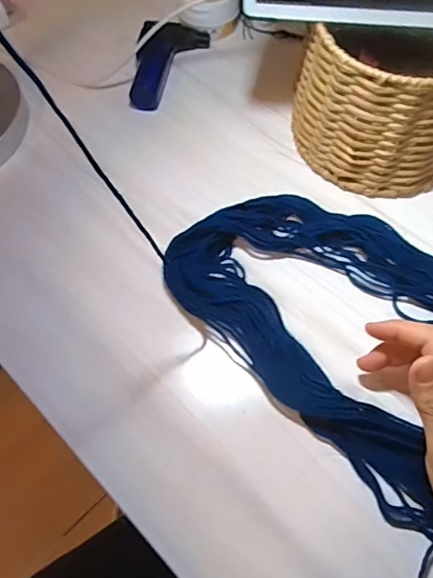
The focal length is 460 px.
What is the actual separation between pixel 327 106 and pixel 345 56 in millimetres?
45

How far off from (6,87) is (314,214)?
32.3 centimetres

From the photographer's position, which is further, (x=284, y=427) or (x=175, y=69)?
(x=175, y=69)

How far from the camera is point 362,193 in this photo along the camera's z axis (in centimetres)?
40.1

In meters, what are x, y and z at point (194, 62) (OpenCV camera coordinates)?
(-0.023, -0.240, 0.499)

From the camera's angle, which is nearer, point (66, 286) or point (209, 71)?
point (66, 286)

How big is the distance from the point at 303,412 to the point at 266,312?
2.95 inches

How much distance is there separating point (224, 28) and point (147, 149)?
0.194 meters

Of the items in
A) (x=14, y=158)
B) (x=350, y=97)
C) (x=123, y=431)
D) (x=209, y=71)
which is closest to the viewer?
(x=123, y=431)

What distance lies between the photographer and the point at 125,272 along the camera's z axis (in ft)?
1.248

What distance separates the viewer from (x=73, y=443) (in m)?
0.302

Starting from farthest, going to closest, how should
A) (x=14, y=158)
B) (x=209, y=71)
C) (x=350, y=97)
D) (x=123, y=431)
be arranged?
(x=209, y=71) → (x=14, y=158) → (x=350, y=97) → (x=123, y=431)

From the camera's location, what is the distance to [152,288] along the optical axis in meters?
0.367

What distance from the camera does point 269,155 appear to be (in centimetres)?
43.7

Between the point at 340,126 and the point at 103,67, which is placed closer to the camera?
the point at 340,126

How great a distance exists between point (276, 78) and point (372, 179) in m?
0.165

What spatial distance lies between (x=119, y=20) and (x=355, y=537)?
58.3 centimetres

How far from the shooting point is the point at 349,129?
0.362 m

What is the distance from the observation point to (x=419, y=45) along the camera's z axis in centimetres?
48.9

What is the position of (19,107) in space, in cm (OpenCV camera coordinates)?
(-18.8, -17.2, 44.5)

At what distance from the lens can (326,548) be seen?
0.913ft

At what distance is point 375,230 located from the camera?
370 millimetres

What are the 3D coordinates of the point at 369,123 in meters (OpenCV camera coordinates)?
(0.114, -0.123, 0.349)
